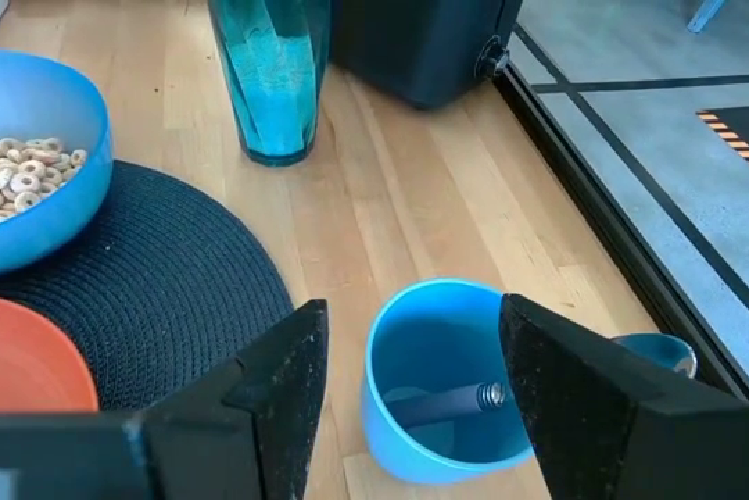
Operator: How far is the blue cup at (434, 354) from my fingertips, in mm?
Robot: Distance is 135 millimetres.
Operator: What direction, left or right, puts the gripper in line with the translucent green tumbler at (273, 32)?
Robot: Left, that's it.
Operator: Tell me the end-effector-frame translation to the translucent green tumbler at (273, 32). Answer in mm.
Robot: It's 66 millimetres left, 82 millimetres up and 208 millimetres forward in the gripper's frame.
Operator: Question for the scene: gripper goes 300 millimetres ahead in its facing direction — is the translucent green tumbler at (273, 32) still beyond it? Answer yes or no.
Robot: no
